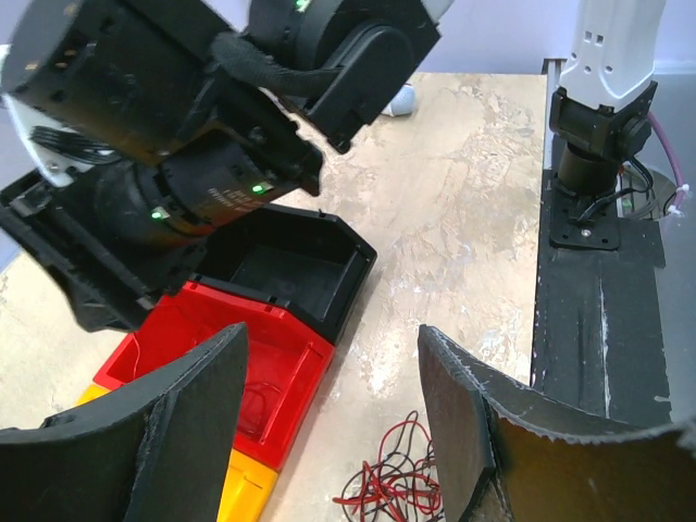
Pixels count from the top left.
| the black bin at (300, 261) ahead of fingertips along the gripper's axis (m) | 0.270 |
